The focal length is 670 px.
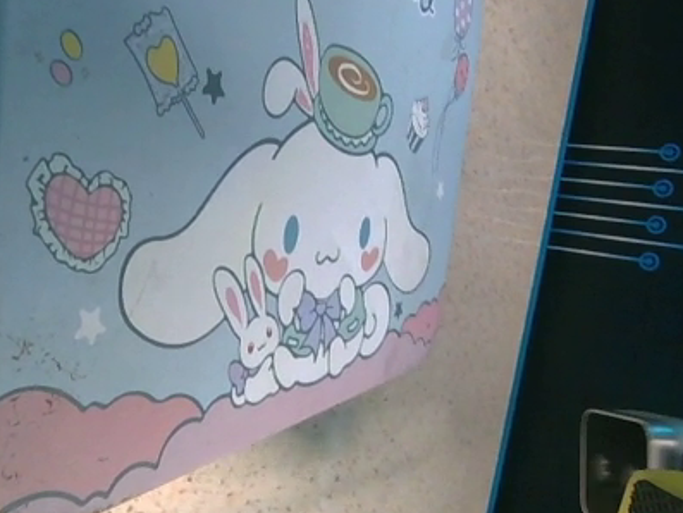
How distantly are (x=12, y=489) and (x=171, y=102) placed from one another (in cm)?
6.4

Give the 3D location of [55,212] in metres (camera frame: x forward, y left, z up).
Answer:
(0.092, 0.041, 0.006)

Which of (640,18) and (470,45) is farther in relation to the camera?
(640,18)

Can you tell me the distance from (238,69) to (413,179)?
86 millimetres

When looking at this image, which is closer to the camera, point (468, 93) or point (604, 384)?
point (468, 93)

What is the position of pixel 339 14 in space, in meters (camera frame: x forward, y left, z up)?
(0.148, 0.001, 0.053)

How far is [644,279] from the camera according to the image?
68.8 centimetres

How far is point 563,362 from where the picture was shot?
70.9cm

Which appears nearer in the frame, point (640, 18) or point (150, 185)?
point (150, 185)

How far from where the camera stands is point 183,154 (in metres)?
0.113

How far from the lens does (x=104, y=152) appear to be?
0.098 m

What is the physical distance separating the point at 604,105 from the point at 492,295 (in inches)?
11.93

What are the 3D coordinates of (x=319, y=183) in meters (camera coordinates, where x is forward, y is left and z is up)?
(0.152, 0.005, 0.017)

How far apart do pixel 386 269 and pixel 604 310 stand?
1.867 ft

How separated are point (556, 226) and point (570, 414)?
0.637 feet

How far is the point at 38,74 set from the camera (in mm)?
87

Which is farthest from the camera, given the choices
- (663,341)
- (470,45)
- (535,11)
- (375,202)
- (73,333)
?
(663,341)

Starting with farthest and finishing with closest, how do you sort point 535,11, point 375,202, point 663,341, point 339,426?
point 663,341, point 535,11, point 339,426, point 375,202

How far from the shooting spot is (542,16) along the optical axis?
1.821 ft

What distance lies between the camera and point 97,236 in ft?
0.326

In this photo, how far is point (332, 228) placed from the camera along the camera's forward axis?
0.161 meters

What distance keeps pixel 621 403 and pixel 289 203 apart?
2.053ft

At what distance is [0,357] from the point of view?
3.46 inches
